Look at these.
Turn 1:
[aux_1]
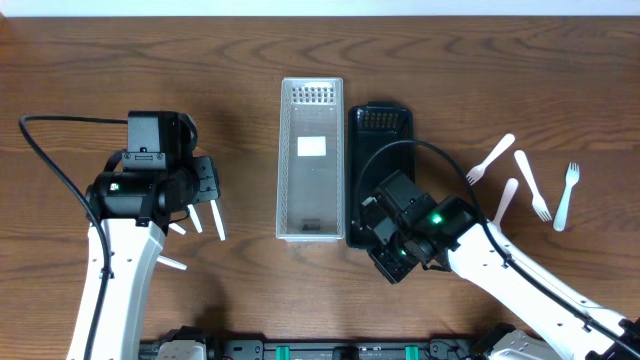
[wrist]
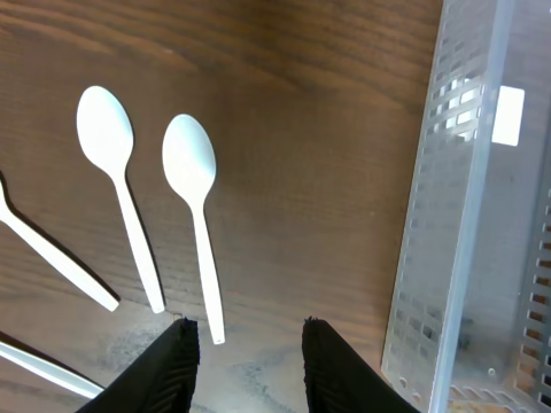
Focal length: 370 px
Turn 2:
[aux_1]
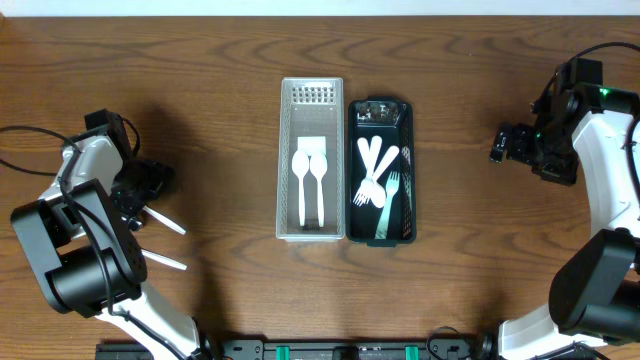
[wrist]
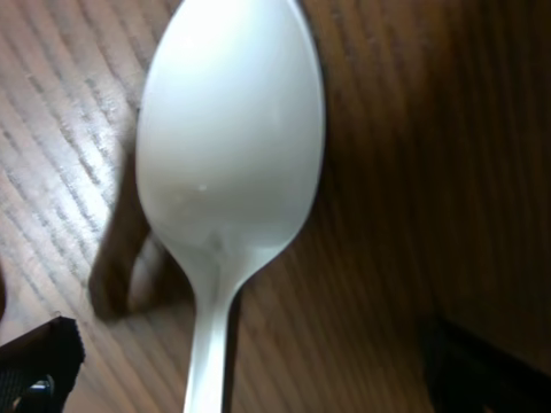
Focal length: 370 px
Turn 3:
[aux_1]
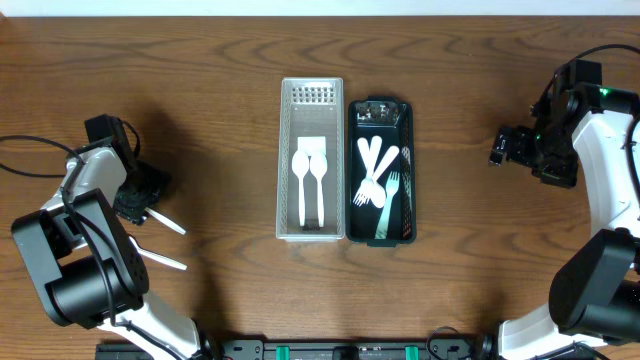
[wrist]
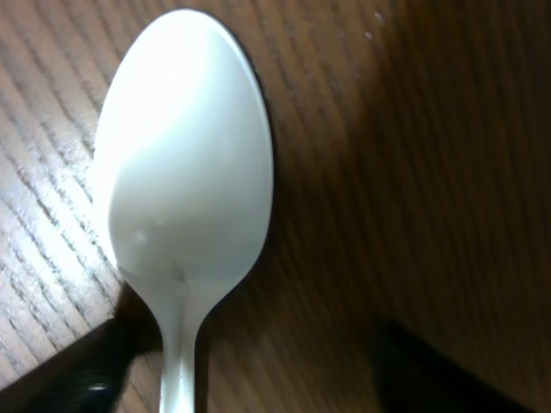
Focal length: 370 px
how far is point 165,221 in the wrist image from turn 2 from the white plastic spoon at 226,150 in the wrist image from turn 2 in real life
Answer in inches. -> 0.9 inches
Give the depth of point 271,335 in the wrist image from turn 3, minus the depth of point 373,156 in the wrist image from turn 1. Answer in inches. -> -7.8 inches
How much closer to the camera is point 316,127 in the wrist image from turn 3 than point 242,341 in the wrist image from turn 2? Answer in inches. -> 0.9 inches
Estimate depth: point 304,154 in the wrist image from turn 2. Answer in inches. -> 3.1 inches
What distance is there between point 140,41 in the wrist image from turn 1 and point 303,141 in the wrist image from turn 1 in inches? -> 5.6 inches
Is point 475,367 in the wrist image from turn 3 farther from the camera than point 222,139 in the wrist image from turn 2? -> Yep
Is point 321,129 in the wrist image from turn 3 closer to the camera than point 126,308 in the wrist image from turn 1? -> Yep
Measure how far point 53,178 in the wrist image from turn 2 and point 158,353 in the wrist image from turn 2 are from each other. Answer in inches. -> 2.2 inches
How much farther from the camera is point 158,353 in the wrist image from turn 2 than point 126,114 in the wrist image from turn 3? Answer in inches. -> 1.3 inches
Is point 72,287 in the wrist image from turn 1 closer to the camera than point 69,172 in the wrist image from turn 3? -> Nope
